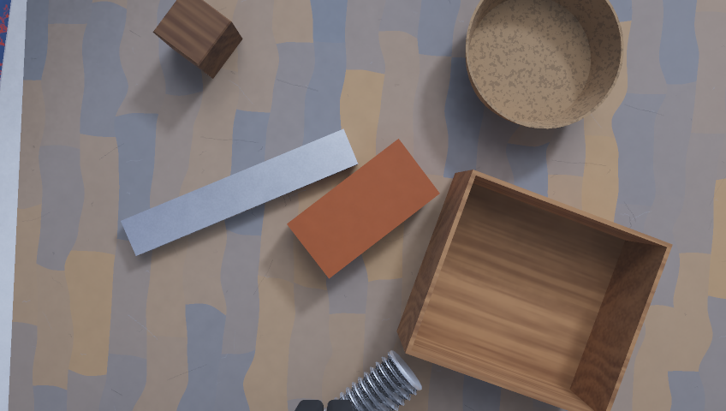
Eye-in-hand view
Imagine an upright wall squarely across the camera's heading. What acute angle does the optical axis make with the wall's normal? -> roughly 87°
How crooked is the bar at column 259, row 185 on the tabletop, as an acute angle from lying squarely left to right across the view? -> roughly 23°
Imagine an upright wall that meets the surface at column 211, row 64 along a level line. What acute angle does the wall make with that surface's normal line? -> roughly 90°
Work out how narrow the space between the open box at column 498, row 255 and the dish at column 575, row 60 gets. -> roughly 1.0 inches
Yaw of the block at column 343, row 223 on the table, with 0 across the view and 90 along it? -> roughly 37°
